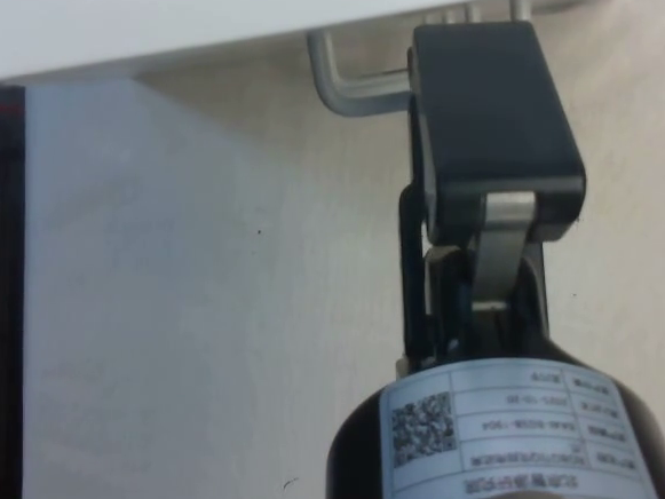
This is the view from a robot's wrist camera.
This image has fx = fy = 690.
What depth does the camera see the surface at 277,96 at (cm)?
50.9 centimetres.
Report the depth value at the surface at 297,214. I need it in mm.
532 millimetres.
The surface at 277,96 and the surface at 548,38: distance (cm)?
19.6 centimetres.
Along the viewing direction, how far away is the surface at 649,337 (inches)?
21.8 inches.
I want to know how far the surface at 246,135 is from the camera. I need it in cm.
51.6 centimetres.
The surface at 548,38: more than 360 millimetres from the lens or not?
Yes.
